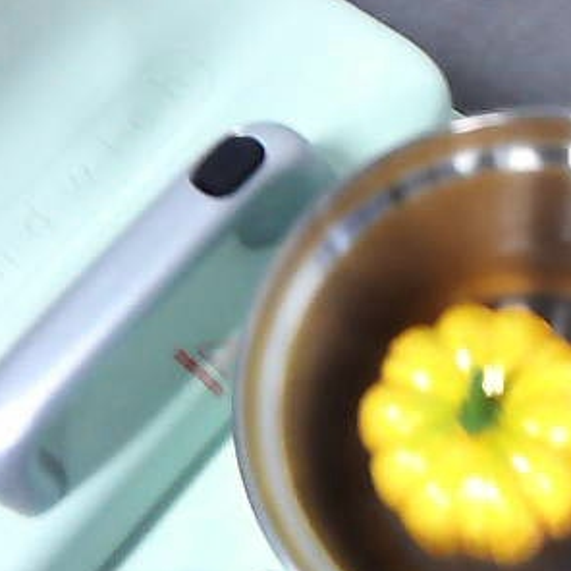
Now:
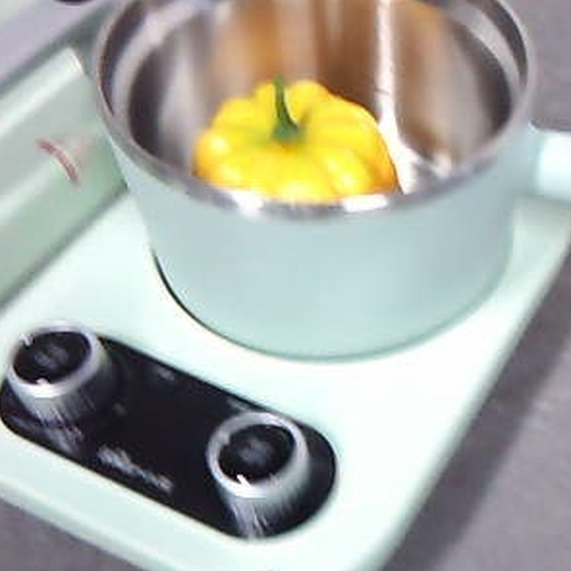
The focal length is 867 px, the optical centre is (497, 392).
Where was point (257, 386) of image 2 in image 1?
out of view
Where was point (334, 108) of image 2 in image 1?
[544, 375]
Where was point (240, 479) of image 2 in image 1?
out of view
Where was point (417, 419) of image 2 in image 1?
out of view
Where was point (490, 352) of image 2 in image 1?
out of view
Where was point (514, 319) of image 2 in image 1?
out of view
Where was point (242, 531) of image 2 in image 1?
out of view
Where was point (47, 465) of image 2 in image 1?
out of view
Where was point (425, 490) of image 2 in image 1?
out of view
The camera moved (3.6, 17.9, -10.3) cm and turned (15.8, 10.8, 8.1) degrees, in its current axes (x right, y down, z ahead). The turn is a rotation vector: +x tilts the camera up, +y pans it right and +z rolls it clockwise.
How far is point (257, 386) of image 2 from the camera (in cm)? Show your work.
Same point in image 1: out of view, so can't triangulate
Depth by eye ≈ 33.5 cm
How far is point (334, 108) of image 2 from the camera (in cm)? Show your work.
Same point in image 1: (544, 375)
Lens distortion: small
With the camera's turn undone = (544, 375) rotated by (-15.8, -10.8, -8.1) degrees = (393, 625)
Shift in y = 625 - 108 = 517 px
Pixels from centre = 625 - 392 = 233 px
Depth = (focal length * move down - pixels from centre * move ahead) / shift = (867 * 17.9 - 233 * (-10.3)) / 517 = (15519.3 - (-2399.9)) / 517 = 17919.2 / 517 = 34.7 cm
